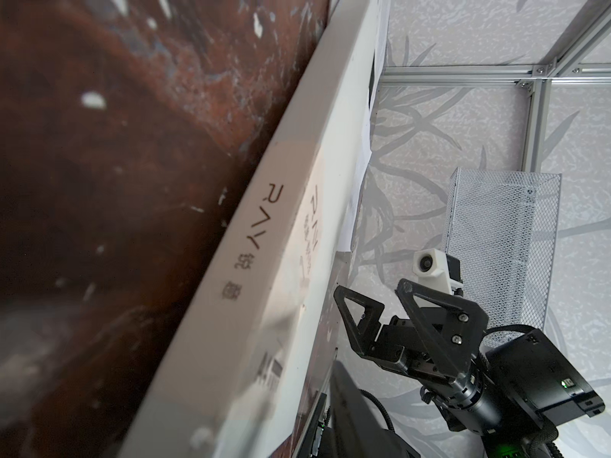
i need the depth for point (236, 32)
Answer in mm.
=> I'd estimate 73 mm.
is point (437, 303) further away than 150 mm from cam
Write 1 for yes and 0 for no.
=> 1
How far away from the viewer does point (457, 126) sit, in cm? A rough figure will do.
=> The depth is 71 cm.
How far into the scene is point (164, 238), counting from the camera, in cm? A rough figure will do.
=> Roughly 6 cm from the viewpoint.
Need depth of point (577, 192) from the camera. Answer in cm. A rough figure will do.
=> I'd estimate 64 cm.
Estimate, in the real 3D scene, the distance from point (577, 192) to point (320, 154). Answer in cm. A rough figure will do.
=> Straight line: 83 cm.
